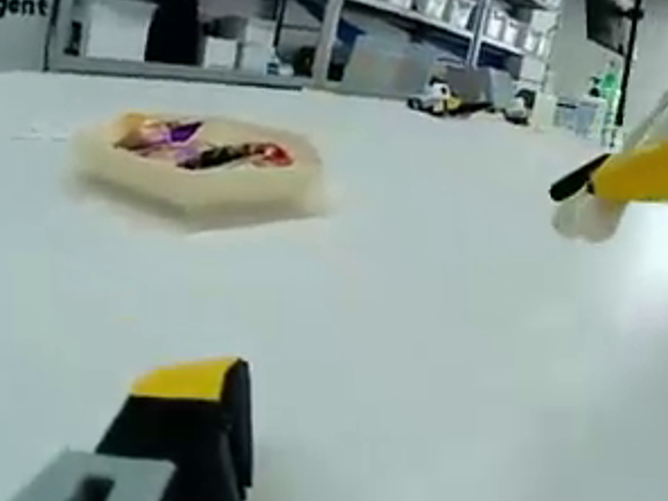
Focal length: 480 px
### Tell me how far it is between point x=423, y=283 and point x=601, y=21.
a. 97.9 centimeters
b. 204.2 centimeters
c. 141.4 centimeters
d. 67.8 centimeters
b.

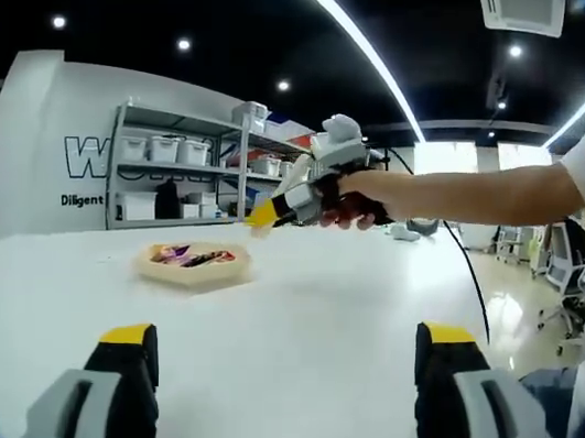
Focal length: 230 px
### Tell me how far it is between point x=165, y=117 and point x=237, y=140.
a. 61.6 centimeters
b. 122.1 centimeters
b.

